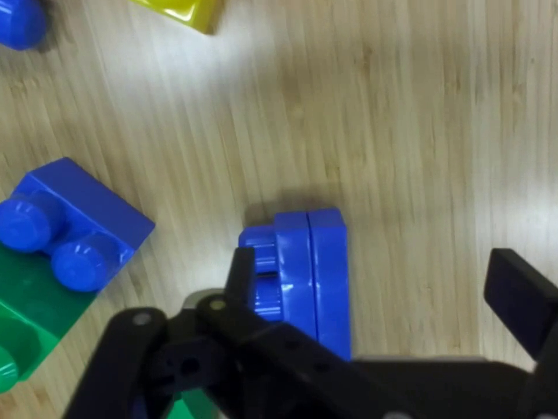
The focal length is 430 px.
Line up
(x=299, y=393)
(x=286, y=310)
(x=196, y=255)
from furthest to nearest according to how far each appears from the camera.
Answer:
(x=196, y=255)
(x=286, y=310)
(x=299, y=393)

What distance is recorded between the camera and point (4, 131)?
237 millimetres

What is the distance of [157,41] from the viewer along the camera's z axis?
223 millimetres

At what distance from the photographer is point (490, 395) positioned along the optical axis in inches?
3.29

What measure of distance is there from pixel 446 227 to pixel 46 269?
0.218 metres

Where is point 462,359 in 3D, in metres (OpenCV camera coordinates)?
(0.042, 0.034, 0.095)

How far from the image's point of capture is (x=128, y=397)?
83mm

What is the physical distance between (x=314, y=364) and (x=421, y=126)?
184 millimetres

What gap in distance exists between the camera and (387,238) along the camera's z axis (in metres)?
0.256

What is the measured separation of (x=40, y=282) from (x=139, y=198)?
0.226ft

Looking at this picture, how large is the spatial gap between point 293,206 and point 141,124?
9.6 cm

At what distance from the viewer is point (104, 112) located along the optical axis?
0.234 meters

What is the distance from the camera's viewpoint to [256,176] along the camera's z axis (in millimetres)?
245

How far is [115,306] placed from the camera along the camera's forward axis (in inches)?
10.75

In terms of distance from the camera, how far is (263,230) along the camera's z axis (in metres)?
0.233

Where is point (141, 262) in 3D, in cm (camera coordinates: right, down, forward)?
(-8.4, 3.2, 26.3)

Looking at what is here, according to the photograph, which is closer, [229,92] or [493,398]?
[493,398]

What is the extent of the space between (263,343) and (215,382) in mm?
34

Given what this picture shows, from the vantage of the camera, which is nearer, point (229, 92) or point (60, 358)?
point (229, 92)

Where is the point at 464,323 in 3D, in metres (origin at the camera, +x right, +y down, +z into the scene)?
(0.121, 0.075, 0.273)

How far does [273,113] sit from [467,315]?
0.178 meters

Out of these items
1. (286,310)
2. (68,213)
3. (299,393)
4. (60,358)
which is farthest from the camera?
(60,358)

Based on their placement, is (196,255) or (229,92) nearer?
(229,92)
